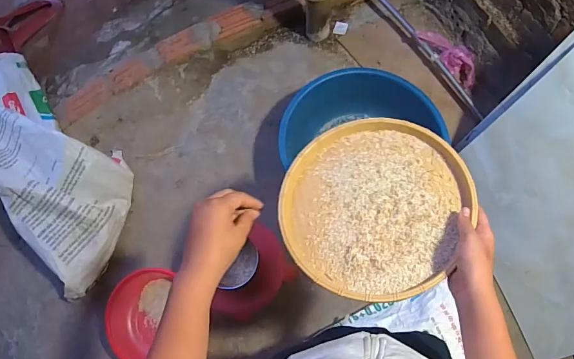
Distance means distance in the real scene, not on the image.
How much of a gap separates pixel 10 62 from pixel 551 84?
4.907 feet

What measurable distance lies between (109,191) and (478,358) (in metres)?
0.934

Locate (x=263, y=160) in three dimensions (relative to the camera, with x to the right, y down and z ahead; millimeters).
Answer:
(-62, -50, 1053)

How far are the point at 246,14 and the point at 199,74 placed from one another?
231mm

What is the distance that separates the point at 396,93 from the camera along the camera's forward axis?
2.961ft

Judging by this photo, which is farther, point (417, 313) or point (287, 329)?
point (287, 329)

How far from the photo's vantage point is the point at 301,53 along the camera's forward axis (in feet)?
3.845

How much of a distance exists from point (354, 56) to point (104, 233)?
2.831 ft

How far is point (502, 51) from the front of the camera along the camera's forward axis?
94.5cm

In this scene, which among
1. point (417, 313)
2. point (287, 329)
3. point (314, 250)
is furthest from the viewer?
point (287, 329)

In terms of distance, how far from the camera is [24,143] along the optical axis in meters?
0.895

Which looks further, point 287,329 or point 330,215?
point 287,329

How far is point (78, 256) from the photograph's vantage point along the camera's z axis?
0.901 m

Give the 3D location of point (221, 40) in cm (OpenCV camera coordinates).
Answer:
(-19.2, -42.1, 113.4)

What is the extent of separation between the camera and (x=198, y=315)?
1.326 ft

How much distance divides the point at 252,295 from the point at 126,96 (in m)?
0.688

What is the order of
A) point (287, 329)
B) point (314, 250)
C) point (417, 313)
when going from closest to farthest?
point (314, 250) → point (417, 313) → point (287, 329)

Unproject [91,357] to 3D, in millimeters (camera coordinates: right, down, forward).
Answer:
(-541, 470, 916)

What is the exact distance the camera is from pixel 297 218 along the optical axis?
1.814ft

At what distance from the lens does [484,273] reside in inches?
16.29

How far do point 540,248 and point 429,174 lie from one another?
0.486 m

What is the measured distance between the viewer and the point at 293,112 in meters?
0.944
